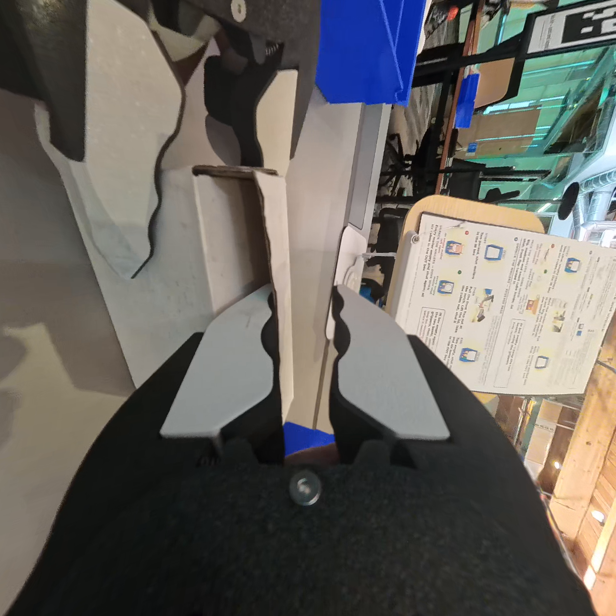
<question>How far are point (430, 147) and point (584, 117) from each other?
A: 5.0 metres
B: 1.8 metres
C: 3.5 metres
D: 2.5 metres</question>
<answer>A</answer>
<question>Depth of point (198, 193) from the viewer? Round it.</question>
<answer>0.1 metres</answer>
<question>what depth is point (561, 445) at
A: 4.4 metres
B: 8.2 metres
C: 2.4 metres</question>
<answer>A</answer>
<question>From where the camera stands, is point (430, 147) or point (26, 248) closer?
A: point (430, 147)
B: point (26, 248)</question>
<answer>B</answer>
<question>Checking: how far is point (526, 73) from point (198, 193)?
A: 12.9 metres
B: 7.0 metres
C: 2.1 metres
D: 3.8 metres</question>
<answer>B</answer>
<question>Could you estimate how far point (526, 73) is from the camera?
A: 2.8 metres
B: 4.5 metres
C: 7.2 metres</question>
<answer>B</answer>
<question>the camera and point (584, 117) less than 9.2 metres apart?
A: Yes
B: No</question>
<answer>A</answer>
